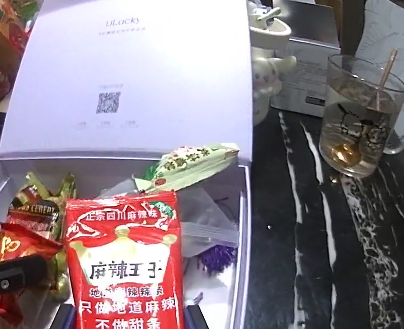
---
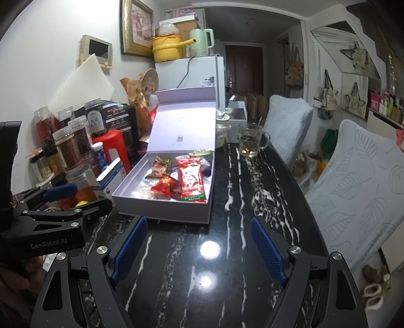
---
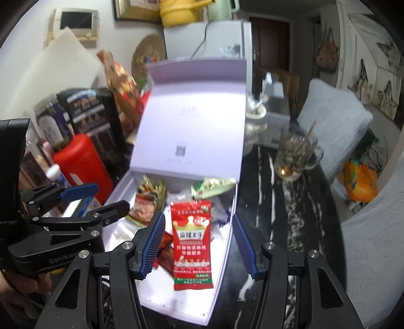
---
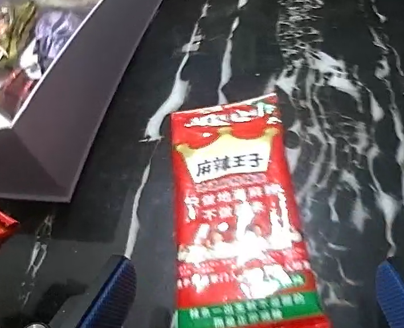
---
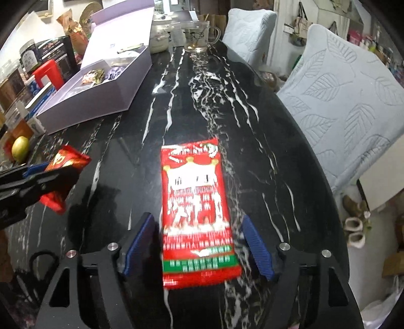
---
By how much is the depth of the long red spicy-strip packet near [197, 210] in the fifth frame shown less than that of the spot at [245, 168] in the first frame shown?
0.087 m
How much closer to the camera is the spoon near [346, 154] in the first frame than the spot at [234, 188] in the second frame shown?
0.127 m
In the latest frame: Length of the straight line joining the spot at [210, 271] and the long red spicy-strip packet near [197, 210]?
about 0.048 m
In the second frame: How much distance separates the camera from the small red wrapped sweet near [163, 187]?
about 0.382 m
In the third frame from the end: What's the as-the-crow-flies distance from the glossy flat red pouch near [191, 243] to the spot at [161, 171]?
about 0.146 m
